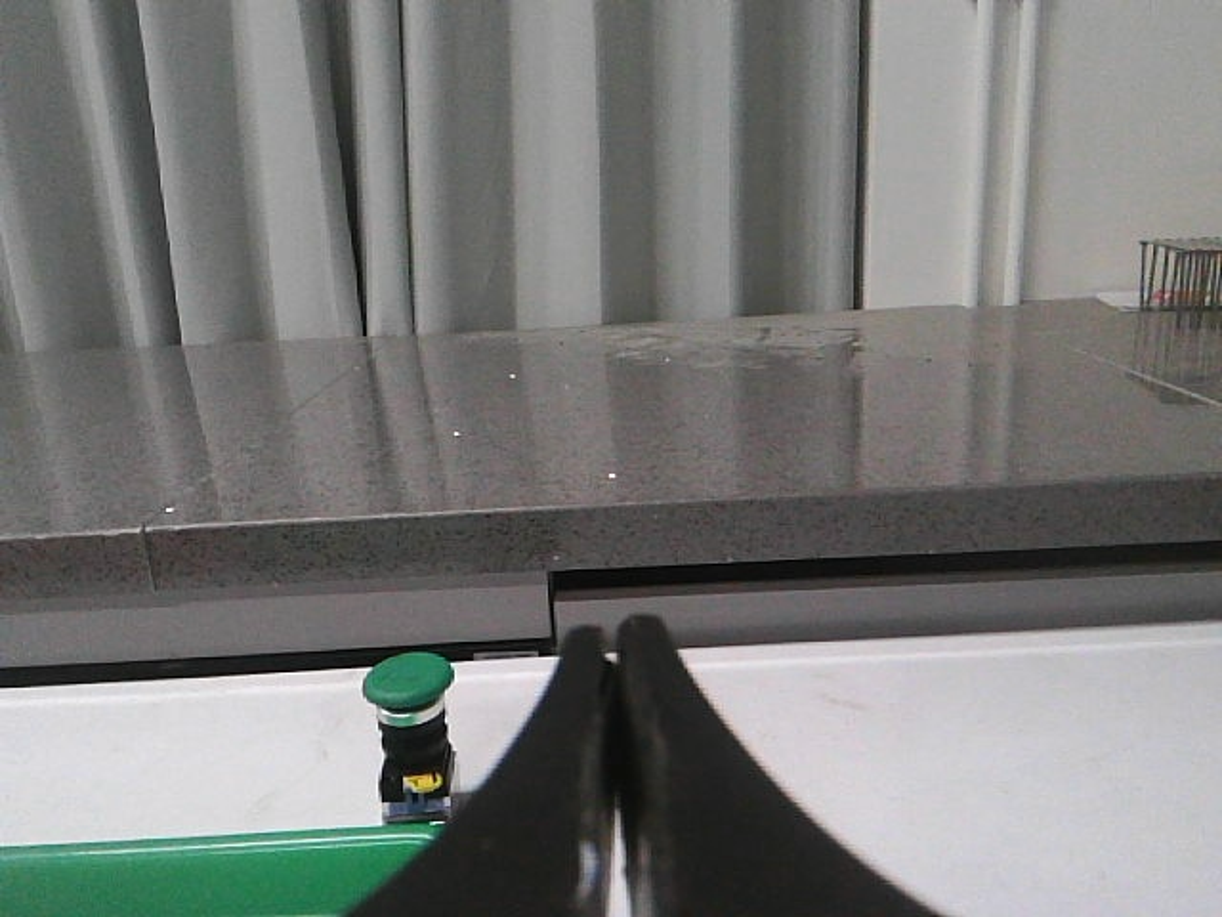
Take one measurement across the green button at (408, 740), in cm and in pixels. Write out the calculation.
Physical size ~ 6.9 cm
Edges: (408, 654), (408, 822)
Size in the image = 822 - 654 = 168 px
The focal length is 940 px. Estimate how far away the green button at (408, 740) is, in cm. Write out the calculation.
Distance = focal length * physical size / size in the image = 940 * 6.9 / 168 = 38.6 cm
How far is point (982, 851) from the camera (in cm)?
39.2
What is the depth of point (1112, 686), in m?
0.51
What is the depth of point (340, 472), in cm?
61.8
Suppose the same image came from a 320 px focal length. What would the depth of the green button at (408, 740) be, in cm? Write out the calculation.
Distance = focal length * physical size / size in the image = 320 * 6.9 / 168 = 13.1 cm
